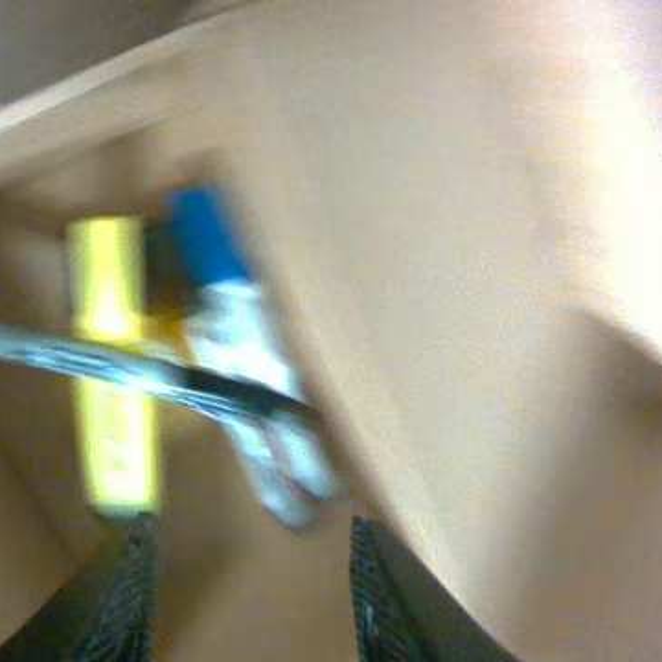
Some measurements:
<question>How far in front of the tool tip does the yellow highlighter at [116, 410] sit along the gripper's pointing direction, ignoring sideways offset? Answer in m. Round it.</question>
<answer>0.12 m</answer>
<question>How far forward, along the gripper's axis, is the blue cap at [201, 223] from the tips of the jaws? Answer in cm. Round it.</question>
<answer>17 cm</answer>
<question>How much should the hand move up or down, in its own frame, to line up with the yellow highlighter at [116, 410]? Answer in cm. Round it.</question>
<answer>down: 5 cm</answer>
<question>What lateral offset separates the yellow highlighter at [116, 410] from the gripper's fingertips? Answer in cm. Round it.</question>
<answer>left: 5 cm</answer>
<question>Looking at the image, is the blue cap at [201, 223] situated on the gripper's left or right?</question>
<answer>left</answer>
